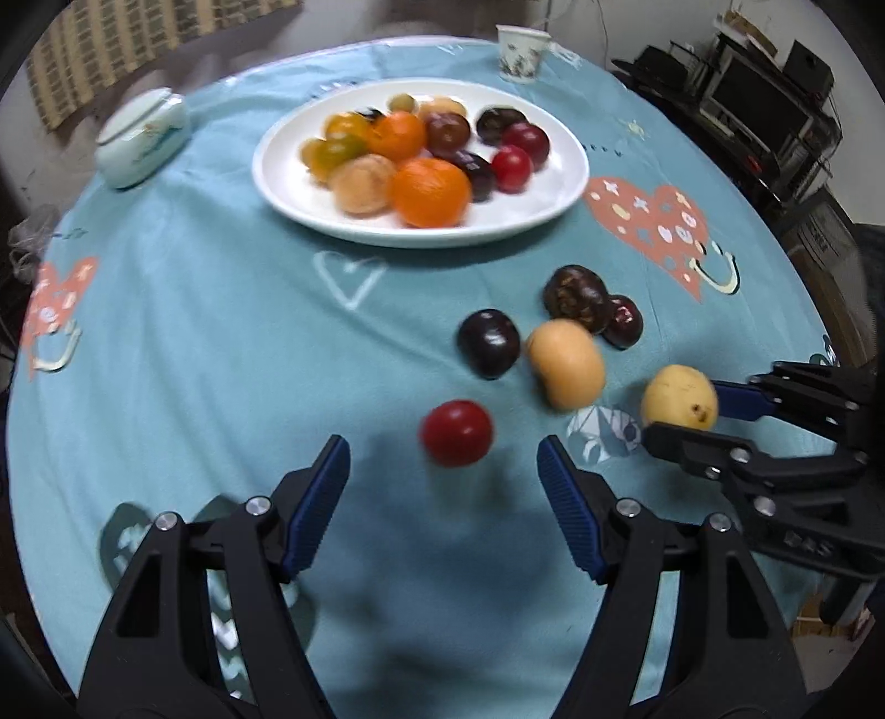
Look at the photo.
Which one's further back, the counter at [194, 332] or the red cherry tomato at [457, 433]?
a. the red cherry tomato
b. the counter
b.
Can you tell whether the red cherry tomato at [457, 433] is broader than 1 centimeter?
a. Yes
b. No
a.
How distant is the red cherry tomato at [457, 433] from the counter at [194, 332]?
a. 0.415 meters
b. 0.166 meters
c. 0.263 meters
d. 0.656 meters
b.
